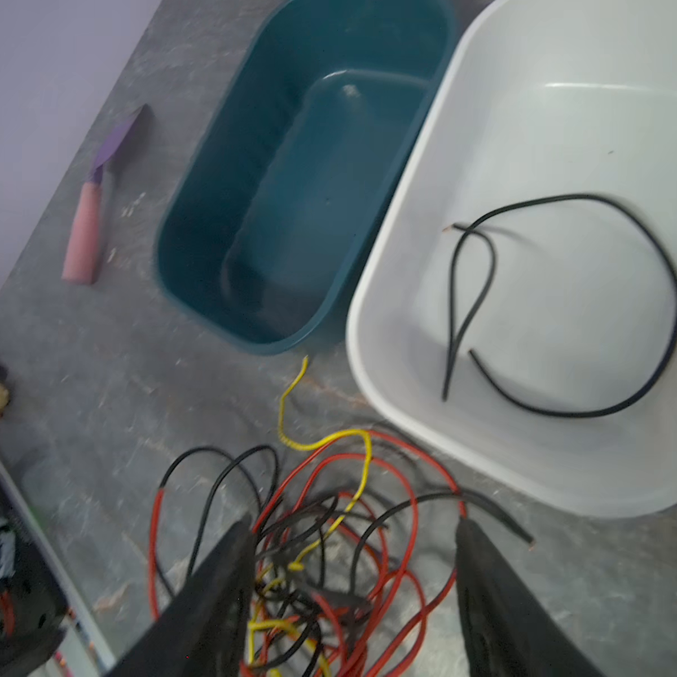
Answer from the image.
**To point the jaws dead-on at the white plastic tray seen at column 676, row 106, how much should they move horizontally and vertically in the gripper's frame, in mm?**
191 millimetres to the right, 95 millimetres up

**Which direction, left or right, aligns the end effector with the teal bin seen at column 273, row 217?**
Left

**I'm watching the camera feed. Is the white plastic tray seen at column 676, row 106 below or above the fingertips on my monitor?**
Above

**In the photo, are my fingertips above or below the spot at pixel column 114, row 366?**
Below

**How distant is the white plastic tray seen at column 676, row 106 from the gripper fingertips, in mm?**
284 millimetres

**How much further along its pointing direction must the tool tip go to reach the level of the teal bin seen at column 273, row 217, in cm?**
26.9 centimetres

